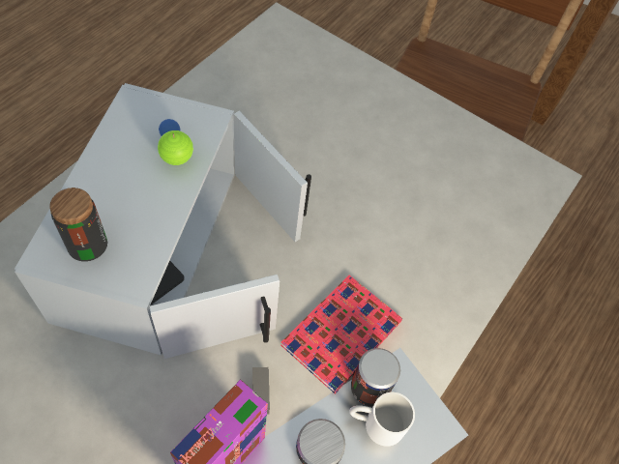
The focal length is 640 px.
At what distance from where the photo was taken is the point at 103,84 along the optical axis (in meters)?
2.482

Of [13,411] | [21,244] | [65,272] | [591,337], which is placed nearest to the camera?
[65,272]

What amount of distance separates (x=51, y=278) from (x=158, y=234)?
0.186 meters

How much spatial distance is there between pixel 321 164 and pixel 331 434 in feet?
2.043

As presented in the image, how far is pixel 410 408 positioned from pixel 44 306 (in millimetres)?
677

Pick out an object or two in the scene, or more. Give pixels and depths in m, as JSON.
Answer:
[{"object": "book", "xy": [340, 333], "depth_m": 1.251}, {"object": "can", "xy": [374, 375], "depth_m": 1.112}, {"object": "jar", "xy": [78, 224], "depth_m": 0.983}, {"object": "block", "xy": [261, 384], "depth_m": 1.162}]

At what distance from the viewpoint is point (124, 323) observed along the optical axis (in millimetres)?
1122

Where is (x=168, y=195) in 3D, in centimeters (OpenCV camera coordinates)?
(-25.3, -6.5, 115.8)

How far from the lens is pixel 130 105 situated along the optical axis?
1261 mm

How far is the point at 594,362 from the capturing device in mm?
2036

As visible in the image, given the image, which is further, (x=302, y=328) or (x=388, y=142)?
(x=388, y=142)

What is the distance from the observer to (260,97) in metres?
1.580

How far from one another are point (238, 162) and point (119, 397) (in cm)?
53.8

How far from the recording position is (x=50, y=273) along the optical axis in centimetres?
105.9

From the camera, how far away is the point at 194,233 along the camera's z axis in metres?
1.349

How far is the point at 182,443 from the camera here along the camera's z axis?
93.1 cm

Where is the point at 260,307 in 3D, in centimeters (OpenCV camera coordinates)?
(-8.7, 13.6, 115.2)

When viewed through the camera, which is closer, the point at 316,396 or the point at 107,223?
the point at 107,223
